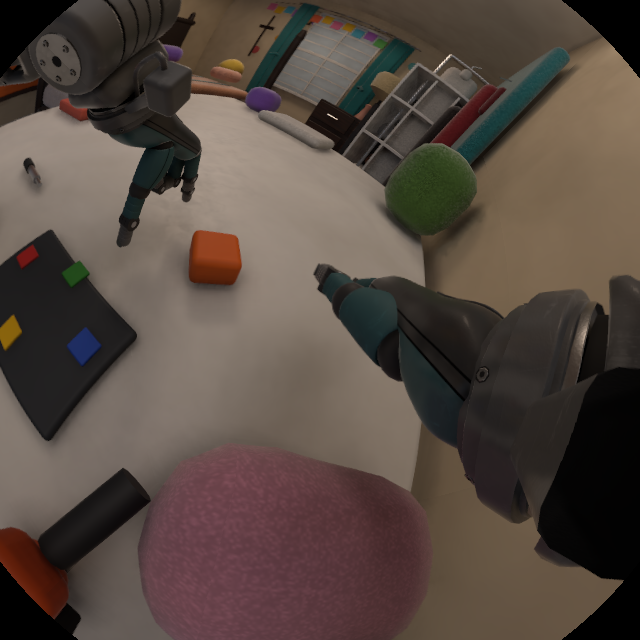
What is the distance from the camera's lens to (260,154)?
0.58 metres

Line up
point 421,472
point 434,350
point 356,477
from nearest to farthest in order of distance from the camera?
point 434,350 < point 356,477 < point 421,472

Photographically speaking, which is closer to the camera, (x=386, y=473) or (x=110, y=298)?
(x=110, y=298)

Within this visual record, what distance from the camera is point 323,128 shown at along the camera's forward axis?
260.5 cm

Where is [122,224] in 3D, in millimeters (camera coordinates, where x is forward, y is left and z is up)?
(166, 192, 93)

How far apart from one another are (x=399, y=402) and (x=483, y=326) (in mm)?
301

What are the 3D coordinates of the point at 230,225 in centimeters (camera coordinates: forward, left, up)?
(34.3, 14.1, 14.9)

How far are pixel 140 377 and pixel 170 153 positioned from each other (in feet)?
0.66

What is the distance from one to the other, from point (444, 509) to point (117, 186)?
69.3 centimetres

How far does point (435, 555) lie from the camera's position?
17.6 cm

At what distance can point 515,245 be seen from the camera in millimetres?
422

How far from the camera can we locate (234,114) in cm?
77.7

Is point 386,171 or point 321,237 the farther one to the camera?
point 386,171

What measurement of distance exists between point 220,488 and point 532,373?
0.10m

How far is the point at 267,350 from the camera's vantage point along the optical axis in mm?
263

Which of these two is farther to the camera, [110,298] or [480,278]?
[480,278]

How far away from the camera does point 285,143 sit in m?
0.79

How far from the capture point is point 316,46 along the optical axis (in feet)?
6.94

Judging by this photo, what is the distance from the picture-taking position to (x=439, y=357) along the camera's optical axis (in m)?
0.06

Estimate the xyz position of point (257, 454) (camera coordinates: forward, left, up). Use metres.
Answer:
(0.100, 0.030, -0.064)

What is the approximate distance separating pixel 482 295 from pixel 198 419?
56.7cm

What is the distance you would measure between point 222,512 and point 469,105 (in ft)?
6.67

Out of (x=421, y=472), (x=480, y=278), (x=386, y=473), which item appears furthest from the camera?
(x=480, y=278)
